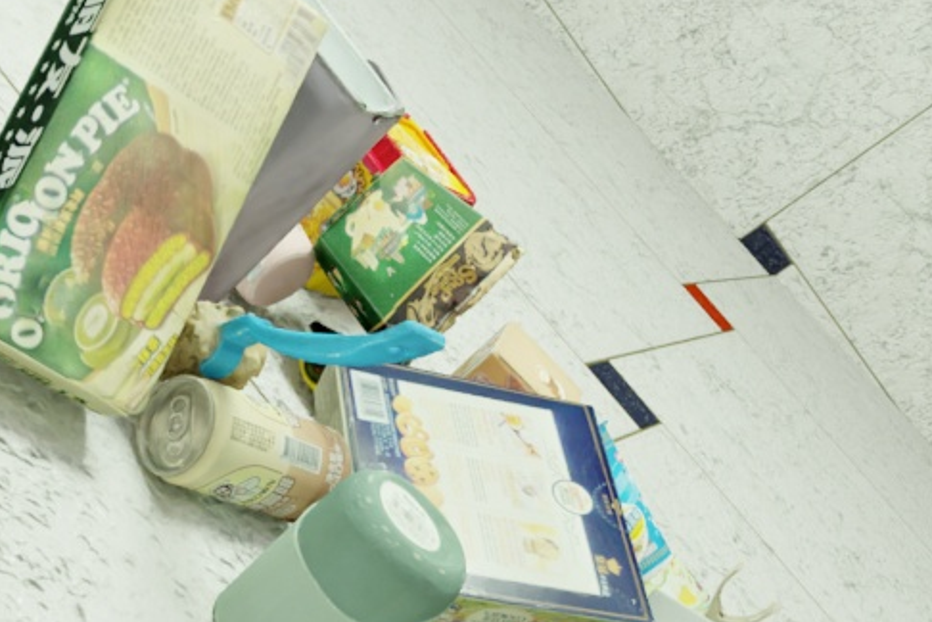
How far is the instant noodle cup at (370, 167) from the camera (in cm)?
129.8
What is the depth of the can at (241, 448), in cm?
95.3
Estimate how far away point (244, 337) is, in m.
0.876
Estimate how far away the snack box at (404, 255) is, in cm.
117.9
